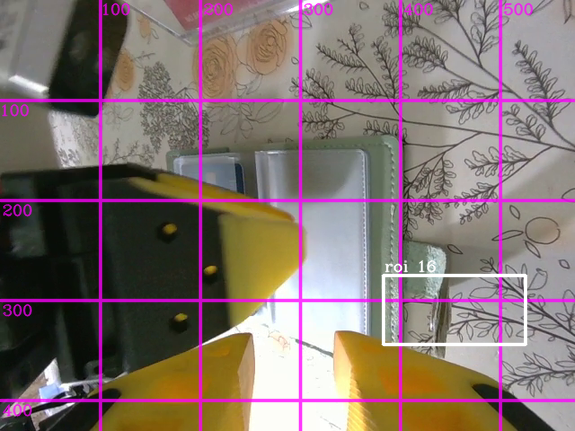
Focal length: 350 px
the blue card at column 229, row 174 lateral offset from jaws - 3.2 cm left
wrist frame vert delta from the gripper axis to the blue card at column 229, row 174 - 1.3 cm up
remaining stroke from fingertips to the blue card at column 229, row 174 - 10.8 cm
